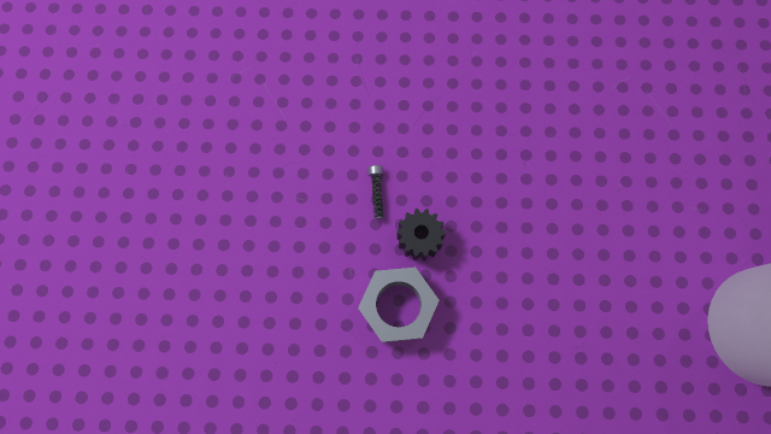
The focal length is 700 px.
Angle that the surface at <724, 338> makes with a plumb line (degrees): 0
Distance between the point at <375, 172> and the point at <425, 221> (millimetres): 44
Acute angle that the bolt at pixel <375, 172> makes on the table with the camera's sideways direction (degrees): 86
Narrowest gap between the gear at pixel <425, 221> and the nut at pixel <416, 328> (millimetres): 6
